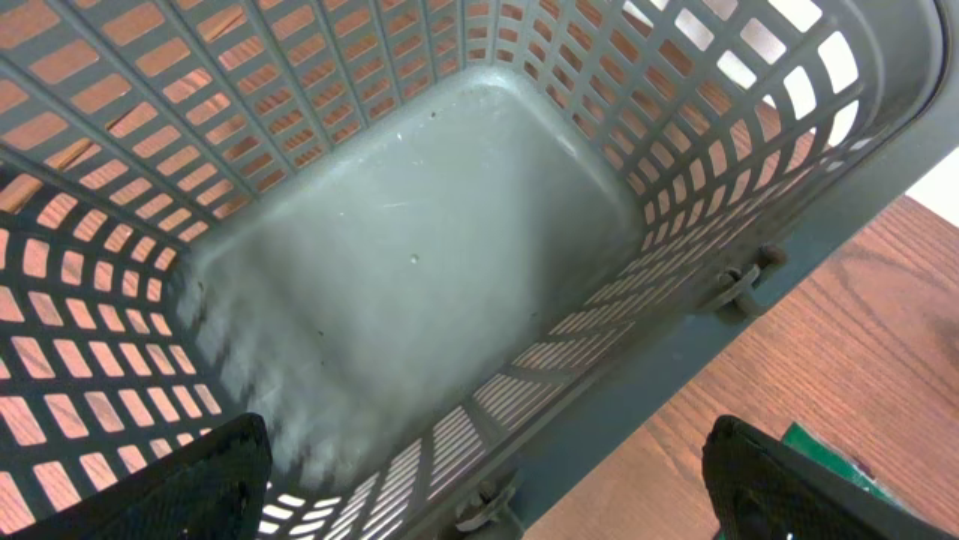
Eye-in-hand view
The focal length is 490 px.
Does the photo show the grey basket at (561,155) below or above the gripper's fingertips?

above

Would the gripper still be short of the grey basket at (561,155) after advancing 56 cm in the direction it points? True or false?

false

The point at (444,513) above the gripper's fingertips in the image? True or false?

false

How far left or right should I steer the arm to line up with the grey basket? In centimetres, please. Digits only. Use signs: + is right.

6.8

